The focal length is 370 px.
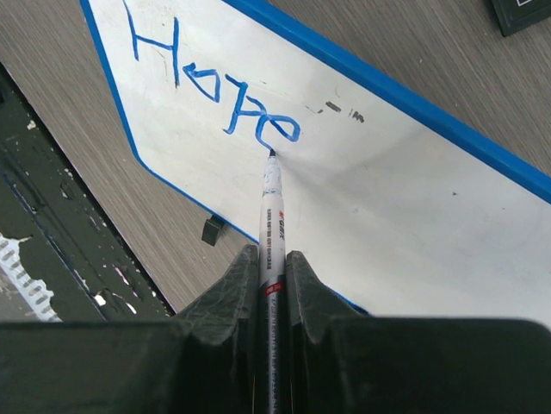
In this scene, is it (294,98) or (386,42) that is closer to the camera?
(294,98)

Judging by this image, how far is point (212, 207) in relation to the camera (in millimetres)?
306

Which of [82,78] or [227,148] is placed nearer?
[227,148]

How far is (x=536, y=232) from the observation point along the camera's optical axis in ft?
0.442

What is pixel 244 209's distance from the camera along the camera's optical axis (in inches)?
10.72

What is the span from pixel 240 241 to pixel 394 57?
0.650 feet

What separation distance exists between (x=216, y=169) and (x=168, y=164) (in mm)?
58

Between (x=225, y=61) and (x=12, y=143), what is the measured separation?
1.007ft

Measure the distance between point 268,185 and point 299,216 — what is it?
7.2 cm

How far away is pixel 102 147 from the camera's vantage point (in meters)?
0.345

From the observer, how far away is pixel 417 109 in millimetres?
122

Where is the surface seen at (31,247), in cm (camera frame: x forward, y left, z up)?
(37.1, 24.3, -4.0)

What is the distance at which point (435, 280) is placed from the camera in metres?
0.205

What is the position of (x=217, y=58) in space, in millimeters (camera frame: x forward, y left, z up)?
(157, 24, 62)

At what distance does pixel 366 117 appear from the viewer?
0.450ft

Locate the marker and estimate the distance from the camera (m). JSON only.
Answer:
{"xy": [271, 216], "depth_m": 0.151}

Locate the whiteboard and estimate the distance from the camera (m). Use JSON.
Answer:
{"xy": [437, 234], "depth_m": 0.169}

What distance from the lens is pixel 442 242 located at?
172 millimetres

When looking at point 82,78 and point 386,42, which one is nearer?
point 386,42
